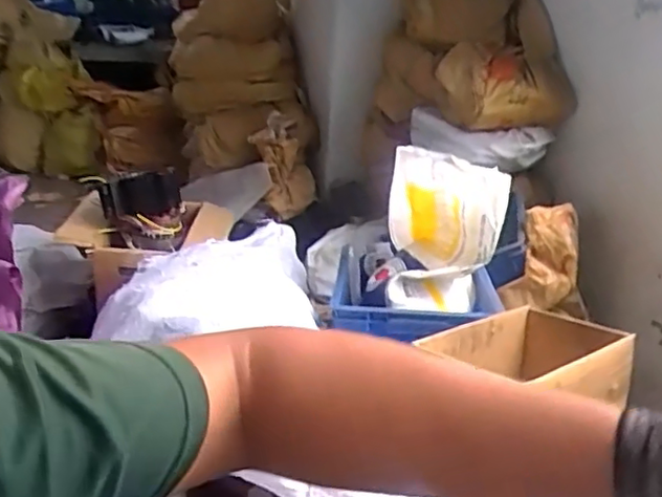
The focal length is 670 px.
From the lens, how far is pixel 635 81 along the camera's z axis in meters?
1.523

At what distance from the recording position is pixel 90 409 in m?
0.323

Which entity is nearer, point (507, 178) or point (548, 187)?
point (507, 178)

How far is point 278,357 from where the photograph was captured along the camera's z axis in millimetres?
417

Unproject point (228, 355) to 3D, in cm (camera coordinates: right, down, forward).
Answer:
(-6.5, 6.8, 42.4)

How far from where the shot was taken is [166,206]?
1430 mm

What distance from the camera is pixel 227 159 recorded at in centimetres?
204.9

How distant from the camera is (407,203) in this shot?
4.107ft

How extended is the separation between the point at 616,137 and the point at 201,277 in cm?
105.9

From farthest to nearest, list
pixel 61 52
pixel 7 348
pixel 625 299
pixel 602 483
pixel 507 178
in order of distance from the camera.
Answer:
1. pixel 61 52
2. pixel 625 299
3. pixel 507 178
4. pixel 602 483
5. pixel 7 348

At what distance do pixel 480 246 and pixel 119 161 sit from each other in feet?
5.577

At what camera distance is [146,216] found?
1.439 meters

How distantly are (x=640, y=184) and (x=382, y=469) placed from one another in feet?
4.352

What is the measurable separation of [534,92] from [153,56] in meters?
1.638

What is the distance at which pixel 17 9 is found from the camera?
8.415 ft

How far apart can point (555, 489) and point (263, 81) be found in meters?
2.008

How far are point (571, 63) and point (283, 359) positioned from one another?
1.520 m

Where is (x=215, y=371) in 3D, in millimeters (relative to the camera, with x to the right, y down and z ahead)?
(-73, 78, 422)

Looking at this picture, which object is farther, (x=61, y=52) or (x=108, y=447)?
(x=61, y=52)

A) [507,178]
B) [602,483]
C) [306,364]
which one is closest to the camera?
[602,483]

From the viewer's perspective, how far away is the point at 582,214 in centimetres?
171.2

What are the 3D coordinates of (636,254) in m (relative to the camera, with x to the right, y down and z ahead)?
(0.691, 0.013, 1.513)

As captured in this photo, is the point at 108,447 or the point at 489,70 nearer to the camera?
the point at 108,447
